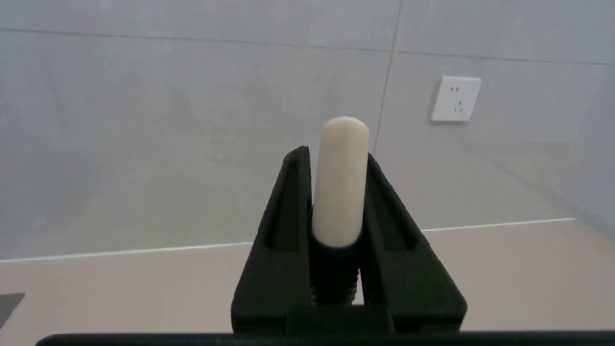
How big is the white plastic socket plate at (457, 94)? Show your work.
True size ≈ 8.3 cm
Edge pixels: (450, 120), (462, 77)
Size in the image = √((462 − 450)² + (120 − 77)²) = 45 px
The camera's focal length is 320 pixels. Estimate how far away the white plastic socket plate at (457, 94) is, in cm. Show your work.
Distance from the camera = focal length × true size / size in the image = 320 × 8.3 / 45 = 59.0 cm
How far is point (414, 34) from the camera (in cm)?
54.4
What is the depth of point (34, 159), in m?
0.481
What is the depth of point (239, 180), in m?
0.583
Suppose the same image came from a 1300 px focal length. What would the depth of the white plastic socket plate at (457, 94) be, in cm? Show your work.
Distance from the camera = focal length × true size / size in the image = 1300 × 8.3 / 45 = 239.8 cm
